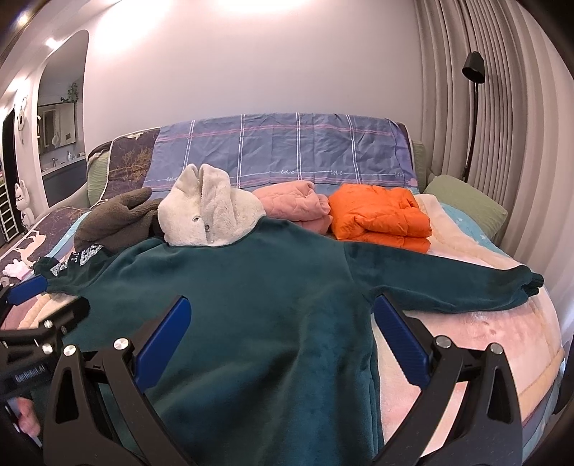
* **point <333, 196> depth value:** 65.6 cm
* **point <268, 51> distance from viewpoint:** 105.3 cm
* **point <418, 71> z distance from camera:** 107.8 cm
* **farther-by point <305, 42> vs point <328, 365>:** 83.3 cm
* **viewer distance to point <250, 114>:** 111.9 cm
